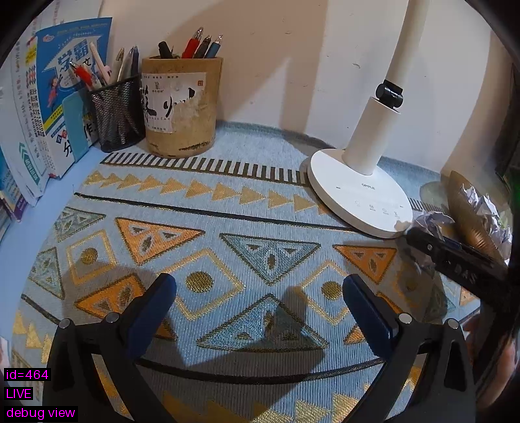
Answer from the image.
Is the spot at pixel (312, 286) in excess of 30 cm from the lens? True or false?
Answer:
False
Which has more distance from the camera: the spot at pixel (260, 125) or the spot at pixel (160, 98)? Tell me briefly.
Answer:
the spot at pixel (260, 125)
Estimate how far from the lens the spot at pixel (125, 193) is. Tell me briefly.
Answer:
I'd estimate 17.0 cm.
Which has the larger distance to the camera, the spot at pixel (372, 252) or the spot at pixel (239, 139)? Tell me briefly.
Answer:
The spot at pixel (239, 139) is deeper.
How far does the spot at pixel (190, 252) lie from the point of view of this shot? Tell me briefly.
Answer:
14.3 cm.
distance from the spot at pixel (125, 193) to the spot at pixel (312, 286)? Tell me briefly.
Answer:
Best guess: 19.4 cm.
